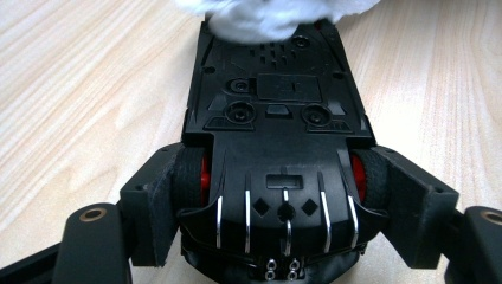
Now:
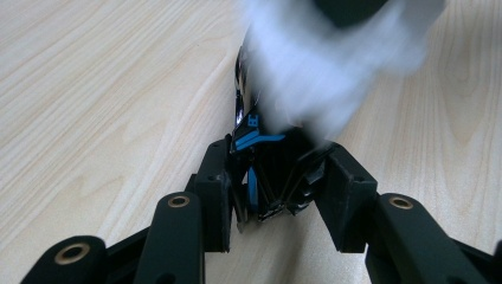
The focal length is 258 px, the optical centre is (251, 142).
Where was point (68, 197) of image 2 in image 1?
[54, 191]
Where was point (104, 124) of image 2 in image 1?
[93, 107]
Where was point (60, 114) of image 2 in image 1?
[42, 95]
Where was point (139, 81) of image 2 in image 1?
[131, 56]
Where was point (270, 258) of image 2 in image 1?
hidden
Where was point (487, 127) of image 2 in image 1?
out of view
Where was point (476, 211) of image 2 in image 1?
out of view
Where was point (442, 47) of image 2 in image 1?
[474, 16]
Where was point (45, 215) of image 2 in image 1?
[29, 214]
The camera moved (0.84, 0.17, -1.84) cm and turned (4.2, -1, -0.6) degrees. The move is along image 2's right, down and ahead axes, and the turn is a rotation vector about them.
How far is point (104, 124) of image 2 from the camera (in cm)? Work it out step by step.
Match in image 1: (93, 107)
Lens distortion: small
Corrected for the turn = (93, 107) rotated by (-4.2, 1, 0.6) degrees = (101, 125)
Parallax in x = 101 - 104 = -3 px, too small to triangulate
Estimated depth: about 16.2 cm
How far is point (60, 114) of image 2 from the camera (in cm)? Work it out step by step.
Match in image 1: (42, 95)
Lens distortion: small
Corrected for the turn = (42, 95) rotated by (-4.2, 1, 0.6) degrees = (52, 113)
Parallax in x = 52 - 60 = -8 px, too small to triangulate
Estimated depth: about 16.8 cm
